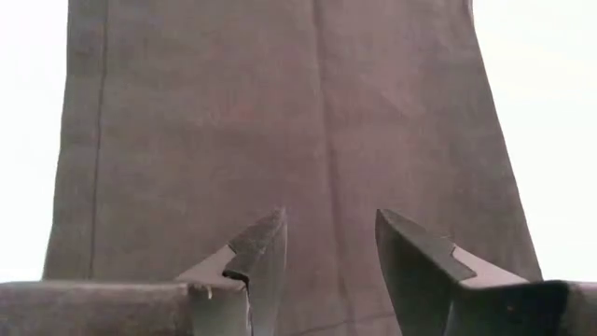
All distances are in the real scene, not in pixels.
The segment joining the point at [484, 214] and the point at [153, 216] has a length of 18.7 centimeters.
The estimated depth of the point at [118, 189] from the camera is 12.4 centimeters.
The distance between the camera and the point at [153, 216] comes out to 12.6 centimeters.
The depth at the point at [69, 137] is 12.3 centimeters.
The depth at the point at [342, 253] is 15.2 centimeters.
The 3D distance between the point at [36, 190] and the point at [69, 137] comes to 2.4 centimeters.
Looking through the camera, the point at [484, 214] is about 18.8 centimeters away.
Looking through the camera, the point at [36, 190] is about 11.5 centimeters away.
